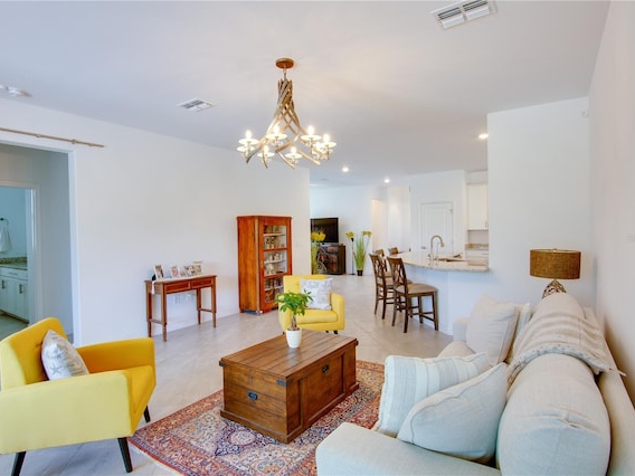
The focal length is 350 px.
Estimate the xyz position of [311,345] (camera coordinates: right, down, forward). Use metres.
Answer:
(-0.05, 0.89, 2.93)

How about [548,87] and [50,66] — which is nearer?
[50,66]

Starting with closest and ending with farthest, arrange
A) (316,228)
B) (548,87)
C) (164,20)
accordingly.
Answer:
(164,20), (548,87), (316,228)

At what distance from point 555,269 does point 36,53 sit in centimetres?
445

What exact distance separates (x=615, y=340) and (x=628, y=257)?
1.95 ft

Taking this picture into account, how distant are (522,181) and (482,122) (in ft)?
3.25

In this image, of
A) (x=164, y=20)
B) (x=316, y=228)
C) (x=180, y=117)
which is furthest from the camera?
(x=316, y=228)

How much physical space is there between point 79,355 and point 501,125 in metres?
4.68

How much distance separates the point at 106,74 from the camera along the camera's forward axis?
9.74 feet

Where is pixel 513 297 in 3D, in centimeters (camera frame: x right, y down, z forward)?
(231, 70, 421)

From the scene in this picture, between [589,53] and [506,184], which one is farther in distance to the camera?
[506,184]

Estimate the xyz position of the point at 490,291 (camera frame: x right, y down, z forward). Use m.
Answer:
(2.11, 0.65, 4.38)

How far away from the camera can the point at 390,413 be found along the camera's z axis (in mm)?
1396

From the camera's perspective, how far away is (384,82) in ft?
10.6

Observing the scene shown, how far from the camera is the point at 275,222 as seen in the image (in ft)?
20.5

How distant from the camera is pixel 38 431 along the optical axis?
6.29ft

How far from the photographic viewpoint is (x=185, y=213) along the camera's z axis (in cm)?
522

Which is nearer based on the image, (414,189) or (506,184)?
(506,184)

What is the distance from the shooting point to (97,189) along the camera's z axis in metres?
4.21

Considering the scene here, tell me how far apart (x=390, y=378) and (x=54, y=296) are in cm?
535

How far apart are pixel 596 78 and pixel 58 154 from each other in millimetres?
6242

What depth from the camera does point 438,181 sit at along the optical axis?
27.3ft

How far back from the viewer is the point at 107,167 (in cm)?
432
